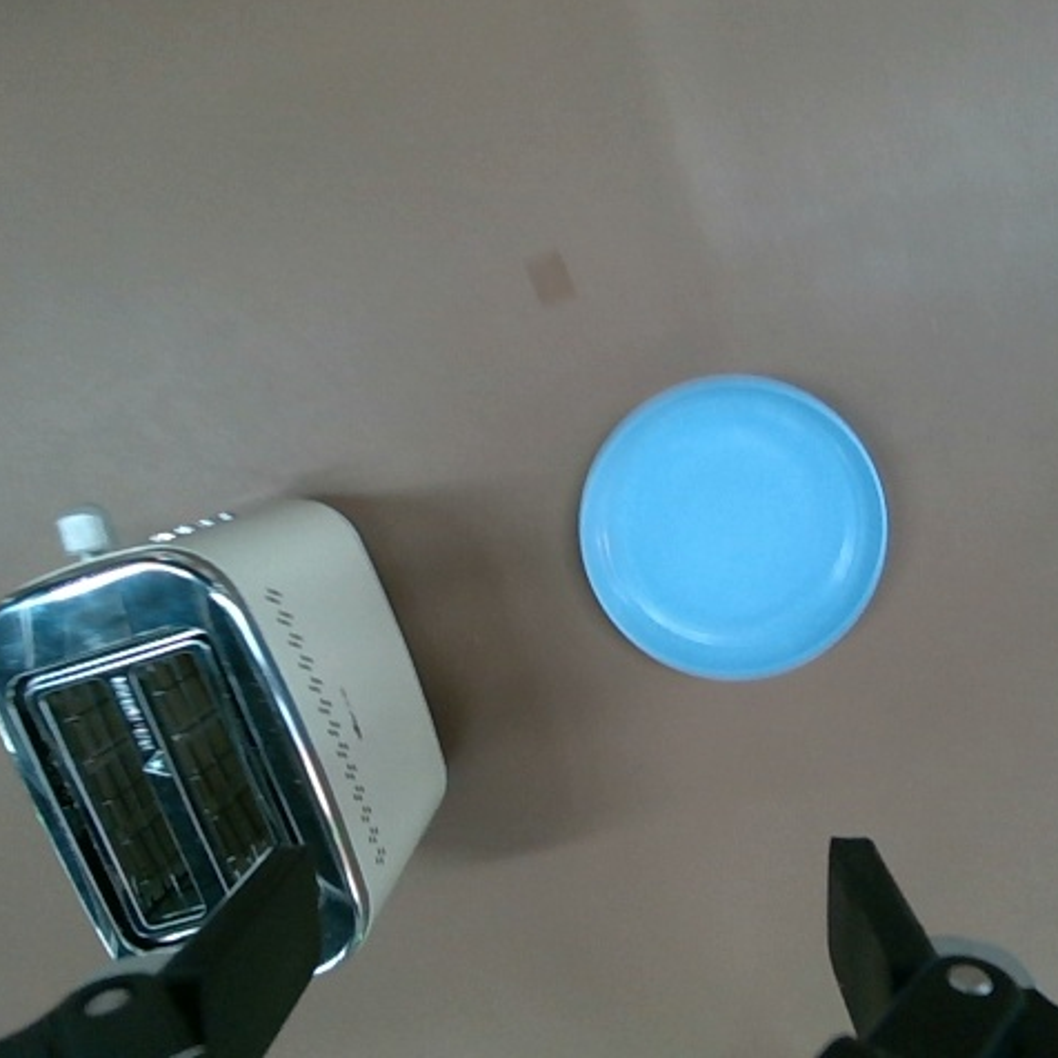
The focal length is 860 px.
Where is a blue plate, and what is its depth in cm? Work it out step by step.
Pixel: (732, 525)
Edge pixels: (581, 527), (885, 527)
Size in pixels = 885 - 581 = 304 px
Physical size ≈ 19.7 cm
Depth = focal length × physical size / size in pixels = 860 × 19.7 / 304 = 55.7 cm
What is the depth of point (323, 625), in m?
0.487
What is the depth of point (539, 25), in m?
0.527
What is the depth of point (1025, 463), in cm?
56.4
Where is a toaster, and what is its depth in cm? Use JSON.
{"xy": [205, 696], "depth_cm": 45.2}
